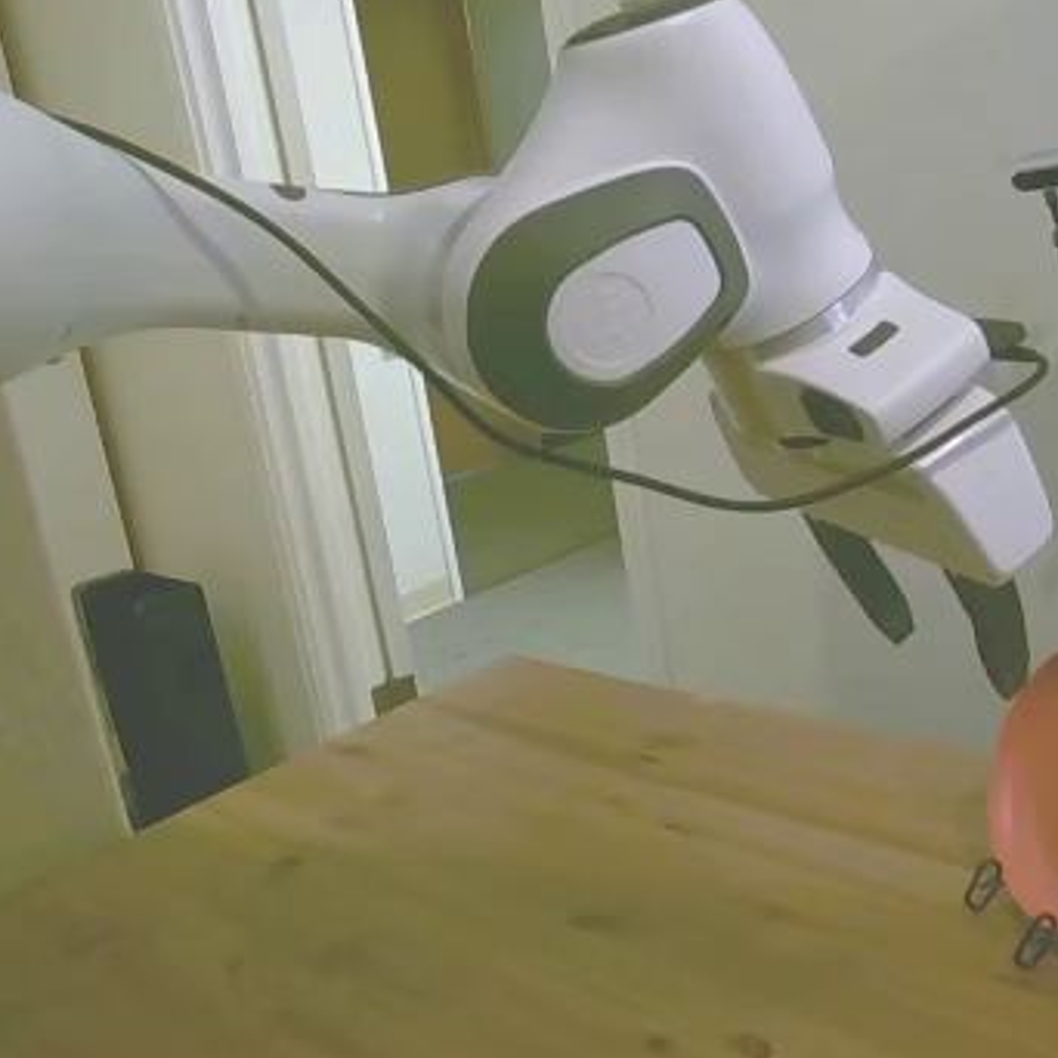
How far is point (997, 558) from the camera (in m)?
0.48
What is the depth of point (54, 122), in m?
0.40
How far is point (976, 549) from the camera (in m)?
0.49
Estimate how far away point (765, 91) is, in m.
0.45
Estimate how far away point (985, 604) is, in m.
0.55
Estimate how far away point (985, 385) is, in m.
0.48
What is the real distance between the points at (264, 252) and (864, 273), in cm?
24.6
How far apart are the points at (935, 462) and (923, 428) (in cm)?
1.5
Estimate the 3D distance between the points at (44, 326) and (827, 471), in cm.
32.4
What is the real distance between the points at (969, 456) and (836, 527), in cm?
15.3
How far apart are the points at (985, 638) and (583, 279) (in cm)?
25.9
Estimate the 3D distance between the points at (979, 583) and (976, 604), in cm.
1.1
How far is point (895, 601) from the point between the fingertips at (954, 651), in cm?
4.4
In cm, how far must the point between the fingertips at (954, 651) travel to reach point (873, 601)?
4.9
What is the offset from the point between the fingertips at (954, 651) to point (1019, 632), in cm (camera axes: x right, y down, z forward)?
1.9, -1.5, -5.4
